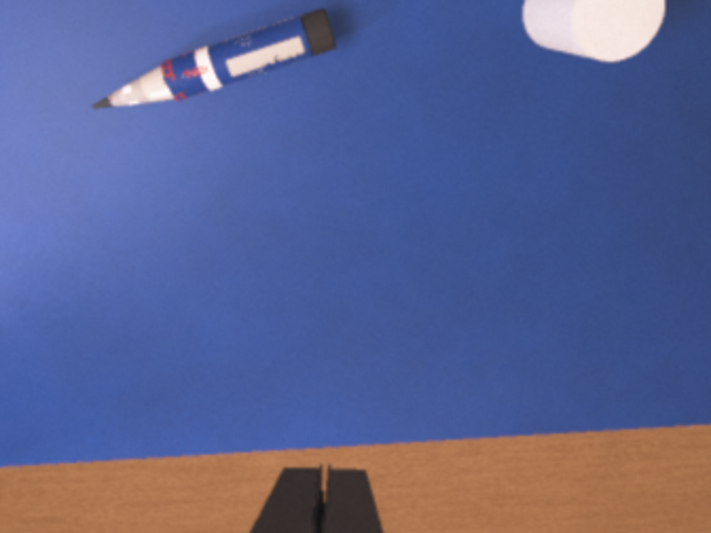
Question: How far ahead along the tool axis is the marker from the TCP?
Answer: 17.7 centimetres

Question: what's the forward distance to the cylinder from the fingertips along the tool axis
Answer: 14.8 centimetres

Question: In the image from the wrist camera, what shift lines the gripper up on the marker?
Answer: 5.5 centimetres left, then 6.9 centimetres up

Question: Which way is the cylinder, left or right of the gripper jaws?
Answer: Right

